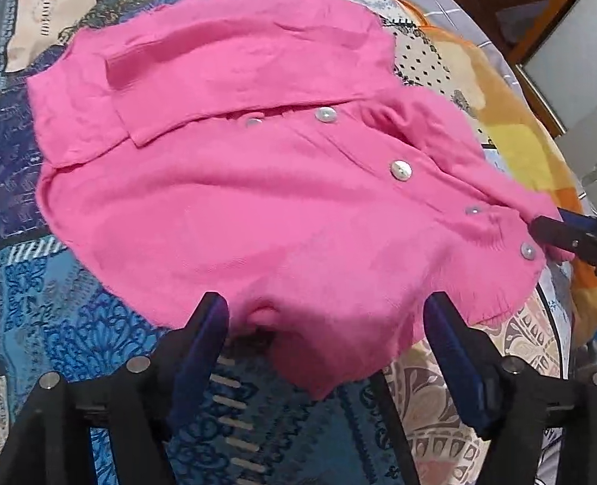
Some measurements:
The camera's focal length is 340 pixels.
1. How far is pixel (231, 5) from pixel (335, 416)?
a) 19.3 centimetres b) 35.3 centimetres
b) 35.3 centimetres
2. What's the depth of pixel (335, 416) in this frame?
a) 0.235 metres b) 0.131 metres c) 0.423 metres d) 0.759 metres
b) 0.131 metres
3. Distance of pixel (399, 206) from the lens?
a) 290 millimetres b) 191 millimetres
b) 191 millimetres
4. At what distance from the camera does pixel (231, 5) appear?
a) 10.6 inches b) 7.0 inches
a) 10.6 inches
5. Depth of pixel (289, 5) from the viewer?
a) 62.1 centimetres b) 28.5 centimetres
b) 28.5 centimetres
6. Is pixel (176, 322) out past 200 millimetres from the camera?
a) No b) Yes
a) No
